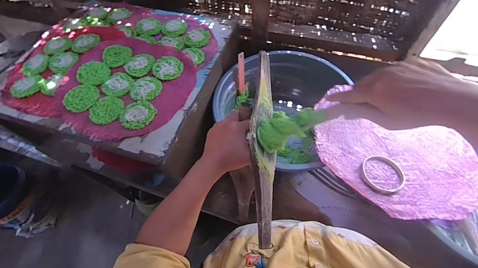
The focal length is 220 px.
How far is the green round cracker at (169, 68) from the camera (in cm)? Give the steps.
Opposite edges: (151, 68), (183, 68)
True span ≈ 8.9 cm
Span in pixels = 183 - 151 = 32 px
Depth = focal length × true span / span in pixels = 220 × 8.9 / 32 = 61.2 cm
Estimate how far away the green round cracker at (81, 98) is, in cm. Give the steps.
Opposite edges: (67, 110), (95, 86)
True span ≈ 9.4 cm
Span in pixels = √((95 - 67)² + (110 - 86)²) = 37 px
Depth = focal length × true span / span in pixels = 220 × 9.4 / 37 = 55.9 cm
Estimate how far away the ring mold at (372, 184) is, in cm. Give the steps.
Opposite edges: (360, 174), (404, 174)
True span ≈ 9.9 cm
Span in pixels = 404 - 360 = 44 px
Depth = focal length × true span / span in pixels = 220 × 9.9 / 44 = 49.5 cm
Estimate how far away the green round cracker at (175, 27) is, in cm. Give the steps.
Opposite edges: (161, 28), (187, 28)
True span ≈ 8.3 cm
Span in pixels = 187 - 161 = 26 px
Depth = focal length × true span / span in pixels = 220 × 8.3 / 26 = 70.2 cm
